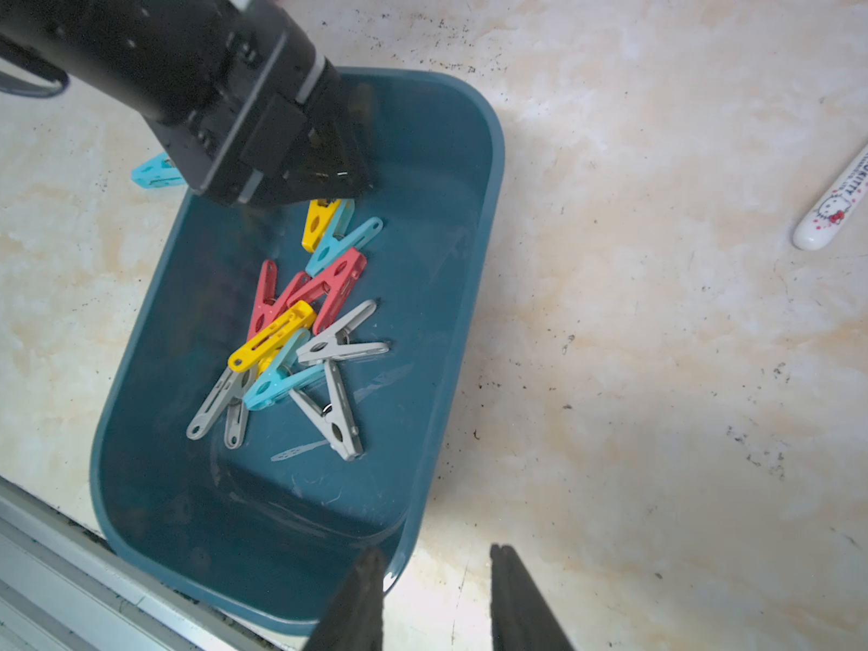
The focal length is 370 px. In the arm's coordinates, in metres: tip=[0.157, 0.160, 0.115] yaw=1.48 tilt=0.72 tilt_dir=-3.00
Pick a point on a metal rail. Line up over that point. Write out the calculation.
Metal rail: at (38, 559)
Spot straight below the gripper: (482, 488)
Gap right in the image: about -0.287 m
Gap up in the image: about -0.048 m
Image right, in the arm's axes = (cos(yaw), sin(yaw)) = (cos(1.48), sin(1.48)) = (0.091, 0.996)
Image up, in the arm's axes = (-sin(yaw), cos(yaw)) = (-0.996, 0.091)
Move = gap right * image right + gap up * image up = -0.287 * (0.091, 0.996) + (-0.048) * (-0.996, 0.091) = (0.022, -0.290) m
Target = tip + move = (0.157, 0.160) + (0.022, -0.290) = (0.179, -0.130) m
Length of the move = sqrt(0.022^2 + (-0.290)^2) = 0.291 m
Lined up already (within 0.02 m)? 0.291 >= 0.02, so no
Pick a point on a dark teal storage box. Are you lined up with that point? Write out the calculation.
Dark teal storage box: at (421, 282)
Spot straight below the gripper: (482, 488)
Gap right in the image: about -0.035 m
Gap up in the image: about 0.111 m
Image right, in the arm's axes = (cos(yaw), sin(yaw)) = (cos(1.48), sin(1.48)) = (0.091, 0.996)
Image up, in the arm's axes = (-sin(yaw), cos(yaw)) = (-0.996, 0.091)
Move = gap right * image right + gap up * image up = -0.035 * (0.091, 0.996) + 0.111 * (-0.996, 0.091) = (-0.114, -0.025) m
Target = tip + move = (0.157, 0.160) + (-0.114, -0.025) = (0.043, 0.135) m
Length of the move = sqrt((-0.114)^2 + (-0.025)^2) = 0.117 m
Lined up (within 0.02 m)? 0.117 >= 0.02, so no
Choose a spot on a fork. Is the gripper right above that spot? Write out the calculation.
Fork: at (856, 181)
Spot straight below the gripper: (482, 488)
Gap right in the image: about 0.191 m
Gap up in the image: about 0.143 m
Image right, in the arm's axes = (cos(yaw), sin(yaw)) = (cos(1.48), sin(1.48)) = (0.091, 0.996)
Image up, in the arm's axes = (-sin(yaw), cos(yaw)) = (-0.996, 0.091)
Move = gap right * image right + gap up * image up = 0.191 * (0.091, 0.996) + 0.143 * (-0.996, 0.091) = (-0.125, 0.203) m
Target = tip + move = (0.157, 0.160) + (-0.125, 0.203) = (0.032, 0.363) m
Length of the move = sqrt((-0.125)^2 + 0.203^2) = 0.238 m
Lined up (within 0.02 m)? 0.238 >= 0.02, so no
